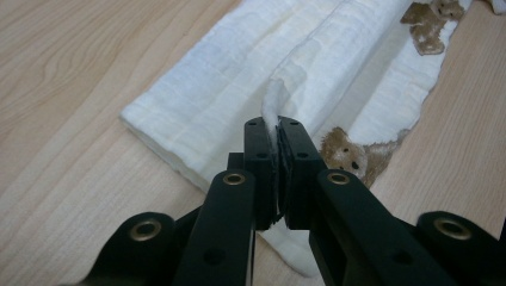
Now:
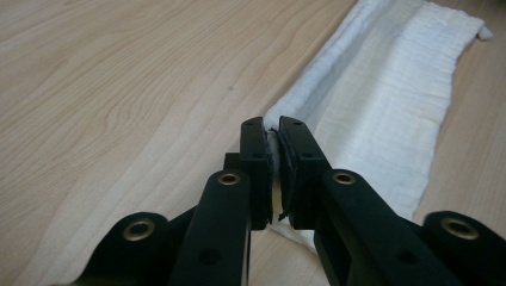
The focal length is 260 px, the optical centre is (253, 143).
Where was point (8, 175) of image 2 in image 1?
out of view
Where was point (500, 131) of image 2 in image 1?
[470, 75]
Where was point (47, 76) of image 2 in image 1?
out of view
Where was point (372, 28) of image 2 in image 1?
out of view
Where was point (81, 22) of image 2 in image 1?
out of view
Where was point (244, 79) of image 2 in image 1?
[200, 24]
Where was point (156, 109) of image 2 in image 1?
[102, 56]
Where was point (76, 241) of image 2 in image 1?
[10, 195]
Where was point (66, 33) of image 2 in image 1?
out of view
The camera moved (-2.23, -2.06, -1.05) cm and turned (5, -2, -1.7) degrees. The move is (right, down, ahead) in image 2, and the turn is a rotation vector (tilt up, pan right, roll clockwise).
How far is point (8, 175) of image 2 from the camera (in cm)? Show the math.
Match in image 1: out of view, so can't triangulate
Depth by eye ~ 16.2 cm
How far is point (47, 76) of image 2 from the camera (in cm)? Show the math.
Match in image 1: out of view, so can't triangulate
Depth by eye ~ 20.0 cm
